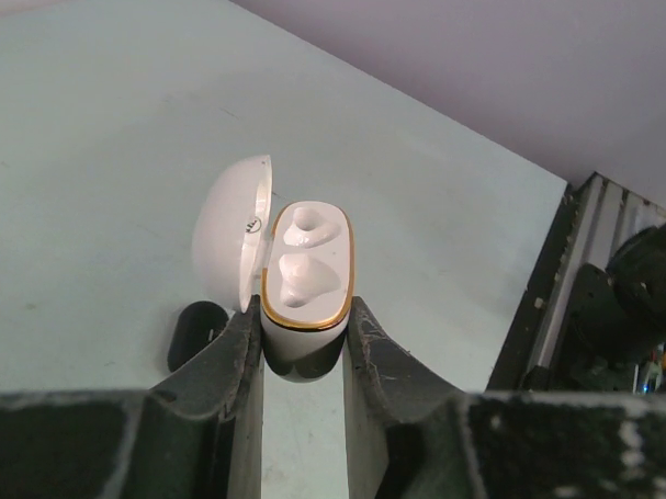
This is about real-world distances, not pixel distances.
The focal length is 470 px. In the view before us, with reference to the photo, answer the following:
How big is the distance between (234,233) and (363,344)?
39 millimetres

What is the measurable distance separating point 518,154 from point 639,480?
0.741m

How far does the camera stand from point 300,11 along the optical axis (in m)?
0.749

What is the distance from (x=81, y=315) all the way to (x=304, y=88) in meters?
0.423

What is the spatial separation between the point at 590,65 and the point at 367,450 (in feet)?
2.172

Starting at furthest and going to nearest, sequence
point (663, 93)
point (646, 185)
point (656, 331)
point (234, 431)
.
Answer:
point (646, 185) > point (663, 93) > point (656, 331) > point (234, 431)

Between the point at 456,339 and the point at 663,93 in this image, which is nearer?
the point at 456,339

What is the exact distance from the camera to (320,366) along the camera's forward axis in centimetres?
11.9

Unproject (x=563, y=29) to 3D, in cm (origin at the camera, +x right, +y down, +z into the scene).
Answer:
(28.7, -27.5, 59.3)

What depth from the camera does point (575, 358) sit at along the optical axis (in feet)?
1.411

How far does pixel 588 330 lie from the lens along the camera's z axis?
43.3 centimetres

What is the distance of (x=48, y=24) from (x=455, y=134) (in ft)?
1.820

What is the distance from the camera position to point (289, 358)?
114 millimetres

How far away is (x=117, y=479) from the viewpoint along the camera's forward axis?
0.036 meters

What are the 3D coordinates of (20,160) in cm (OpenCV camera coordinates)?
(-29.3, -8.3, 42.9)

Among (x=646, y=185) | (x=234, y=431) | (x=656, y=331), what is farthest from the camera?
(x=646, y=185)

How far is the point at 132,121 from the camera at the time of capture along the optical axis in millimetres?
507

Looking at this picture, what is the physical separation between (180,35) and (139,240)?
1.258 ft

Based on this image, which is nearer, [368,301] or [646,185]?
[368,301]

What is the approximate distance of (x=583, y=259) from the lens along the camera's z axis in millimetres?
540

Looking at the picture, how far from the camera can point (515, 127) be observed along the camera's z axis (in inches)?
27.14

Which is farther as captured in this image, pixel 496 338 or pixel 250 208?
pixel 496 338

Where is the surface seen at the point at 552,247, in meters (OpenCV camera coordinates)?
(0.255, -0.002, 0.555)
